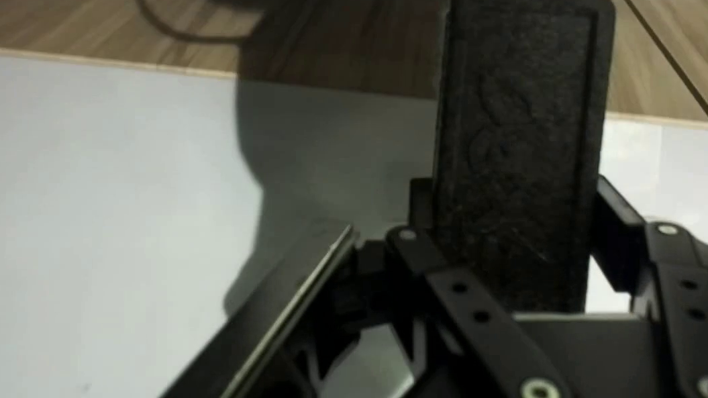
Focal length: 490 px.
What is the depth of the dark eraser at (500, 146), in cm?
14.5
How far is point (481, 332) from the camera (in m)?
0.082
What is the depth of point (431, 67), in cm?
50.3
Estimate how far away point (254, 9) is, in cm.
58.3
